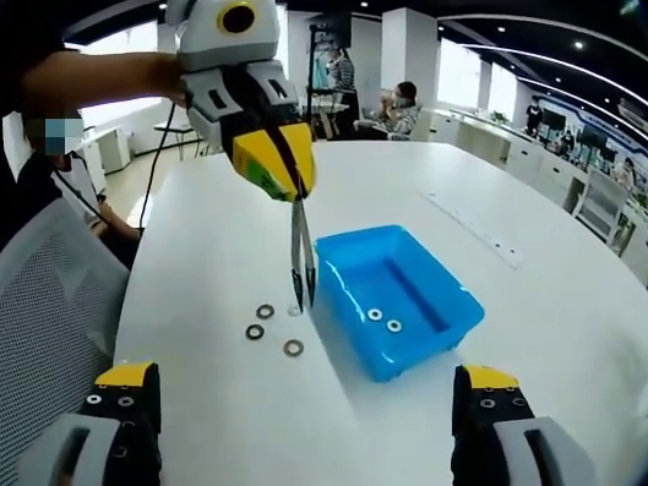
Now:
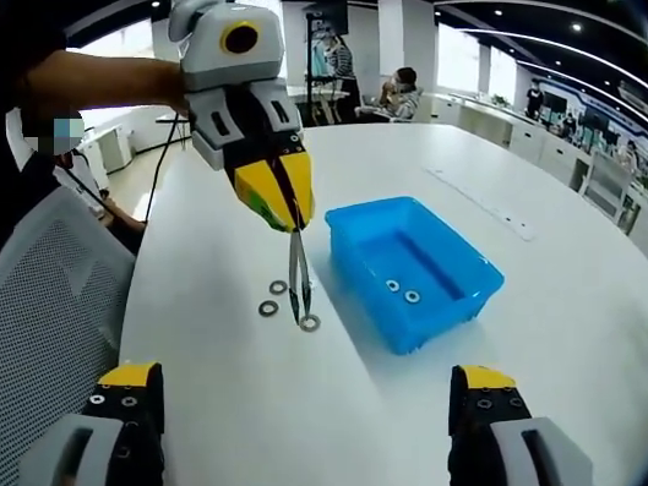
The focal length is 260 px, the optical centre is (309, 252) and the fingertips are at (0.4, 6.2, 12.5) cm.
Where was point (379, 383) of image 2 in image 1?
[358, 410]
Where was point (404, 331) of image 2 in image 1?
[384, 360]
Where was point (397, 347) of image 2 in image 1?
[376, 375]
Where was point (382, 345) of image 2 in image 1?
[362, 373]
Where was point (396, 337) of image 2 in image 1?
[375, 366]
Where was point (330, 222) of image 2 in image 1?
[317, 251]
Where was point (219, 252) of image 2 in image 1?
[212, 266]
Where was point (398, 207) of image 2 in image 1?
[387, 235]
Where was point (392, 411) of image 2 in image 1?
[369, 436]
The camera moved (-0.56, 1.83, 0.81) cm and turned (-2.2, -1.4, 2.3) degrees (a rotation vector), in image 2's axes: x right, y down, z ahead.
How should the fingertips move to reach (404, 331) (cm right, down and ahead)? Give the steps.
Match in image 1: (384, 360)
Lens distortion: too large to triangulate
Depth ≈ 17.5 cm
Right of the camera ≈ 7.0 cm
Down from the camera ≈ 5.8 cm
From the fingertips = (right, down, depth) - fingertips = (7.0, 5.8, 17.5) - (0.4, 6.2, 12.5) = (6.6, -0.4, 5.0) cm
Between the fingers? no
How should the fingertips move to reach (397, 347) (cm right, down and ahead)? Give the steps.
Match in image 1: (376, 375)
Lens distortion: too large to triangulate
Depth ≈ 19.6 cm
Right of the camera ≈ 7.3 cm
Down from the camera ≈ 7.8 cm
From the fingertips = (right, down, depth) - fingertips = (7.3, 7.8, 19.6) - (0.4, 6.2, 12.5) = (6.9, 1.6, 7.1) cm
Between the fingers? no
